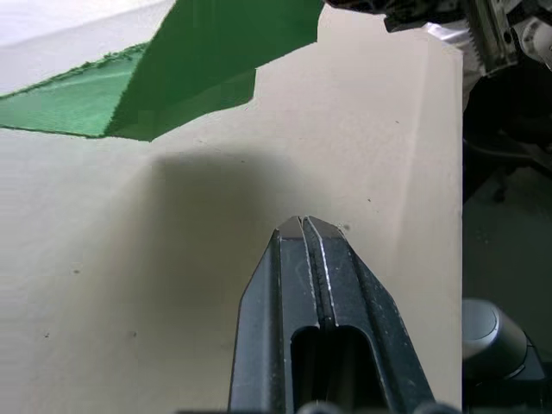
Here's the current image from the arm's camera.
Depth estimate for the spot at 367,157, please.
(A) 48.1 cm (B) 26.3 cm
(B) 26.3 cm

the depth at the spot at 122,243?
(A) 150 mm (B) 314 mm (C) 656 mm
(A) 150 mm

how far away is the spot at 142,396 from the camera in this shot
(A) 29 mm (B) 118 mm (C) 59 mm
(B) 118 mm

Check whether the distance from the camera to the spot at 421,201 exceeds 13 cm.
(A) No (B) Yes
(B) Yes

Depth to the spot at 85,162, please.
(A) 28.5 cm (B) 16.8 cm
(B) 16.8 cm

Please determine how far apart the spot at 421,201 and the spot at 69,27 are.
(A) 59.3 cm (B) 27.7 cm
(B) 27.7 cm

